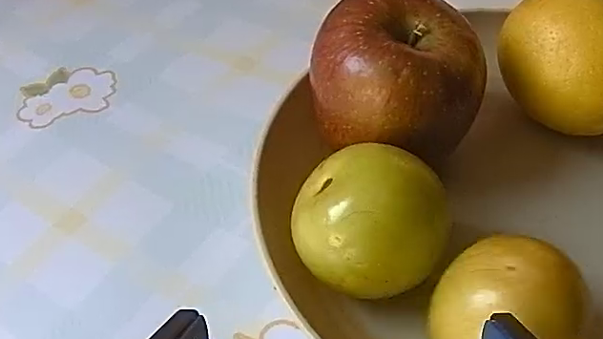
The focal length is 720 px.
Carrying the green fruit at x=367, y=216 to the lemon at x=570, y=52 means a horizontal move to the right in the frame.
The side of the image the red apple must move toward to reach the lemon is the right.
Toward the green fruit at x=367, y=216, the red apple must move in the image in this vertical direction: down.
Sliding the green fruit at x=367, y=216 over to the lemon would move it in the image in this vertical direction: up.
